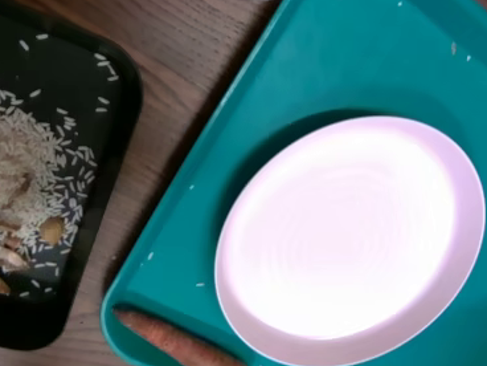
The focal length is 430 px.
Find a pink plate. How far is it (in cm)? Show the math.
Pixel: (352, 230)
Endpoints: (248, 344), (451, 140)
Size in pixels = sqrt((451 - 248)^2 + (344 - 140)^2) = 288 px
Real size ≈ 18.8 cm
Depth = focal length * real size / size in pixels = 430 * 18.8 / 288 = 28.1 cm
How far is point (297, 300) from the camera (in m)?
0.314
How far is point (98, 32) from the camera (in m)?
0.232
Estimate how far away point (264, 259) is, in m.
0.296
